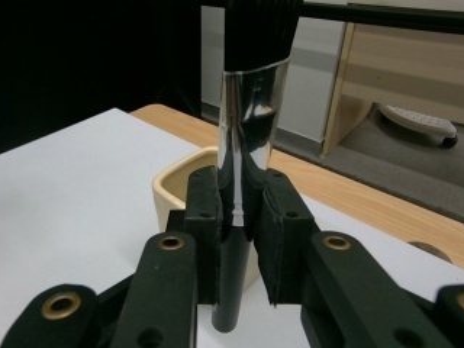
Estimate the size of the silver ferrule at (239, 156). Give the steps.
Real span ≈ 3.7 cm
Edges: (228, 222), (255, 70)
Span in the image = √((255 − 228)² + (222 − 70)²) = 154 px
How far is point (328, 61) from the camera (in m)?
1.301
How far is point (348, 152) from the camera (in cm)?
156.9
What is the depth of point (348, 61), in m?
1.264
